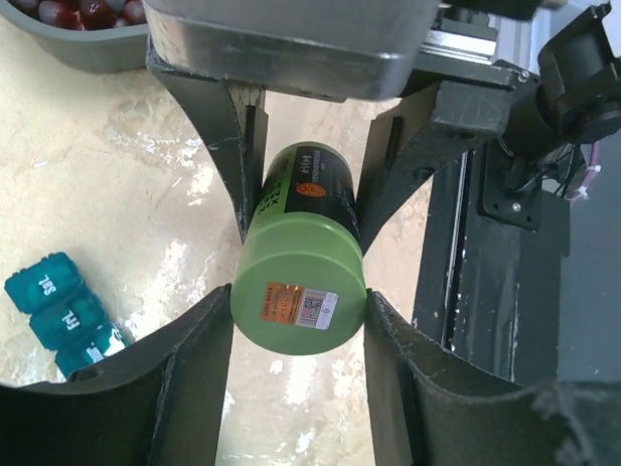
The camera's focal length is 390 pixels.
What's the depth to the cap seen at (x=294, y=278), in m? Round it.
0.13
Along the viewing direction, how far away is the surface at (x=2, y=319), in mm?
267
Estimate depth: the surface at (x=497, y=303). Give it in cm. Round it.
36
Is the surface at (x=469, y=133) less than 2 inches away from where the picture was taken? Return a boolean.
False
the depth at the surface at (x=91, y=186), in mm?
305
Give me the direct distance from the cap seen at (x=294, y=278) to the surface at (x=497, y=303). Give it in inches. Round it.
12
